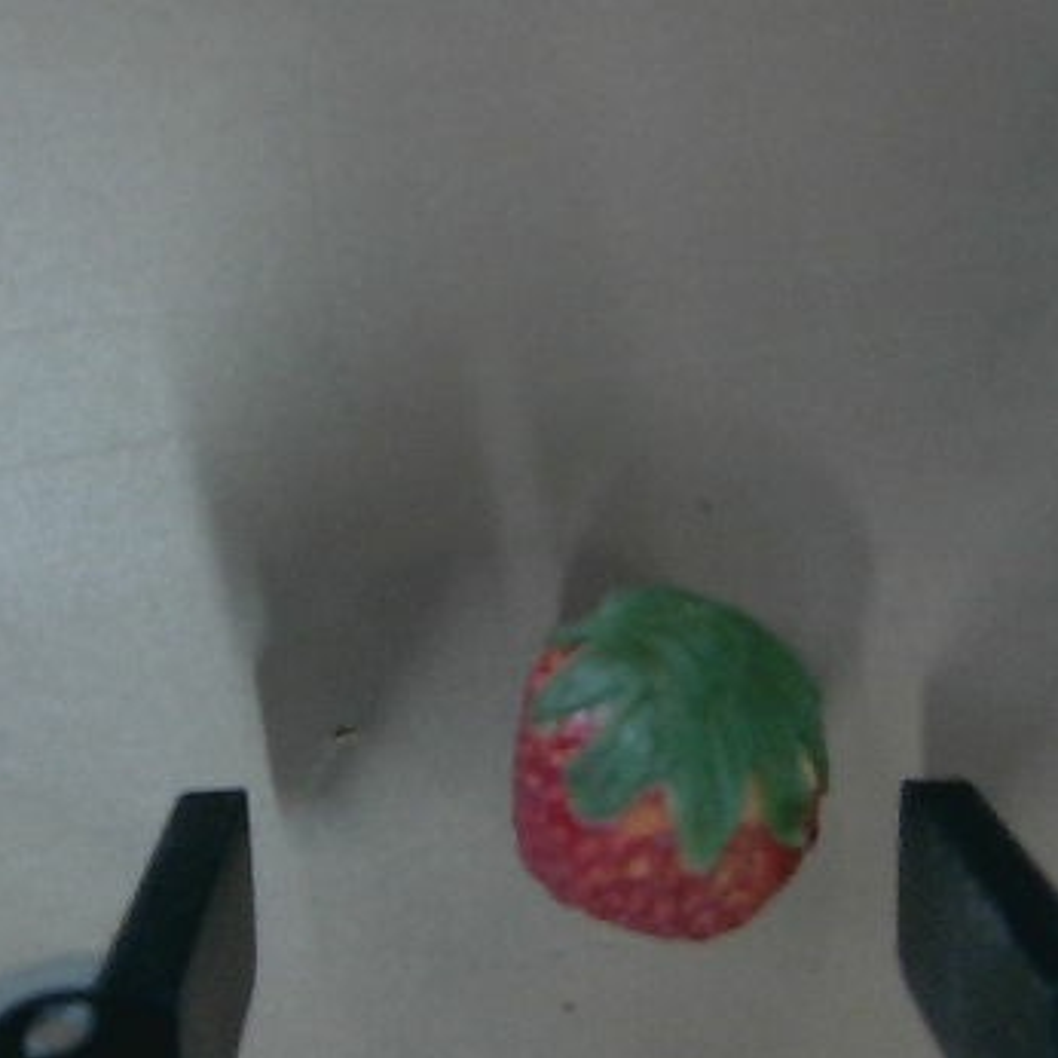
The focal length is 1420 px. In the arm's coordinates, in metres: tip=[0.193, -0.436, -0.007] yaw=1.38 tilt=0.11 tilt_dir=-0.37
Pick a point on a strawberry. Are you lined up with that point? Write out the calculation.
Strawberry: at (674, 747)
Where the gripper would land: (570, 841)
Error right in the image ≈ 0.008 m
Error up in the image ≈ 0.026 m
Image right, in the arm's axes = (cos(yaw), sin(yaw)) = (cos(1.38), sin(1.38)) = (0.190, 0.982)
Image up, in the arm's axes = (-sin(yaw), cos(yaw)) = (-0.982, 0.190)
Move = error right · image right + error up · image up = 0.008 · (0.190, 0.982) + 0.026 · (-0.982, 0.190) = (-0.024, 0.013) m
Target = tip + move = (0.193, -0.436) + (-0.024, 0.013) = (0.169, -0.423) m
Distance to move = √((-0.024)² + 0.013²) = 0.027 m
Lined up (within 0.02 m)? 0.027 ≥ 0.02, so no
